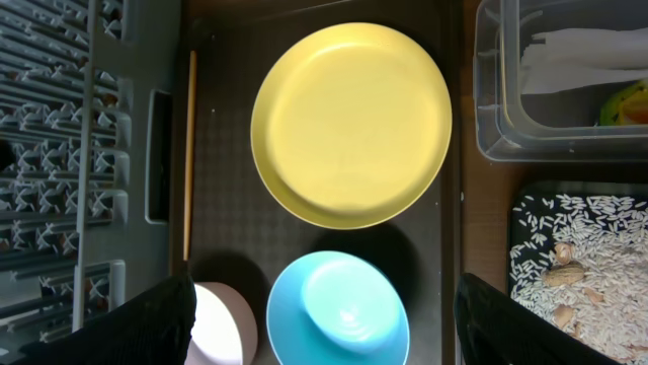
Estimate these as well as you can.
> Along the approach axis only, how far from the fingertips to the bowl at (336, 318)? Use cm.
15.1 cm forward.
> My fingers vs the bowl at (336, 318): how far apart, left to right? Use cm.
1.3 cm right or so.
> If the jaws kept going straight ahead, would they pass within 4 cm of the yellow plate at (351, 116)? Reply YES or NO.
YES
> By how much should the gripper move forward to bring its tips level with the yellow plate? Use cm.
I'd say 23.2 cm.
> In the wrist cam view, is the bowl at (336, 318) up or down from where the gripper points, and by how much? Use cm.
Looks like 17.1 cm down.
